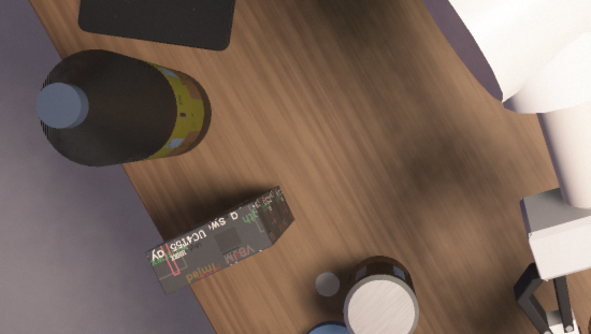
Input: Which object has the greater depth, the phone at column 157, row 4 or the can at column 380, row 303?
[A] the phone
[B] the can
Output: [A]
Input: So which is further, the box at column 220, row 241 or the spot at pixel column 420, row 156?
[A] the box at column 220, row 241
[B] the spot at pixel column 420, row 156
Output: [B]
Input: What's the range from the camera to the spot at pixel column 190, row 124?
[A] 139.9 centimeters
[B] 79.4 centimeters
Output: [B]
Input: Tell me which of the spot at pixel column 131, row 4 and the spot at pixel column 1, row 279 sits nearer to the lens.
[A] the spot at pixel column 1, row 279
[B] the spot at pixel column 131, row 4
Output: [B]
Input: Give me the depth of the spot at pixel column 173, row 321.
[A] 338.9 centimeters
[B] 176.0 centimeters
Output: [B]
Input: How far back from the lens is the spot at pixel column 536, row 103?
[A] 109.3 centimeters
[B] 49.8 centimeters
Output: [B]
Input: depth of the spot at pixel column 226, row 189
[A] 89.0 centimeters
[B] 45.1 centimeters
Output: [A]
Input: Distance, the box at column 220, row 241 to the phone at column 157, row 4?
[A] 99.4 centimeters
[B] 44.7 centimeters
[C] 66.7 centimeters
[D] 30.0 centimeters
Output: [D]
